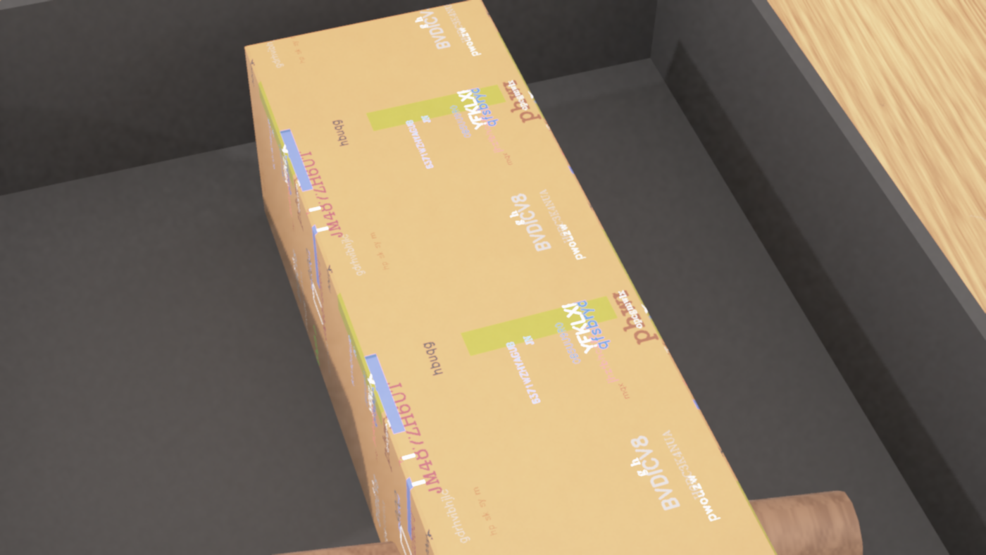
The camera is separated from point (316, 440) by 45 cm.
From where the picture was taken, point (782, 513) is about 41 cm away.
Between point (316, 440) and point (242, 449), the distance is 2 cm.
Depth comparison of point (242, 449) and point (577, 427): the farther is point (242, 449).
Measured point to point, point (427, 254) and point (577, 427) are 6 cm apart.
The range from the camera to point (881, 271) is 43 cm.
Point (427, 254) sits 41 cm from the camera.
